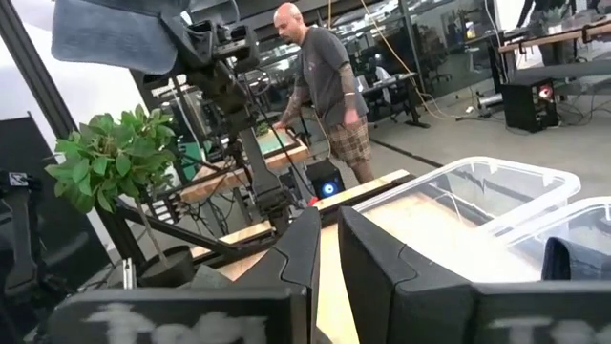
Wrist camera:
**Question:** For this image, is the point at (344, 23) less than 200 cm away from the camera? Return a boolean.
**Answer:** False

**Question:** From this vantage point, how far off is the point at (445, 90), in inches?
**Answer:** Around 183.1 in.

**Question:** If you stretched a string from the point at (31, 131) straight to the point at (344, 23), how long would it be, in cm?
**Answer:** Around 405.2 cm.

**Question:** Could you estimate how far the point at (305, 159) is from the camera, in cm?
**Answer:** Around 184.0 cm.

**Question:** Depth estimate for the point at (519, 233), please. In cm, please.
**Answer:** Around 31.4 cm.

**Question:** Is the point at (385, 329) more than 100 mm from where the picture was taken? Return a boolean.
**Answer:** False

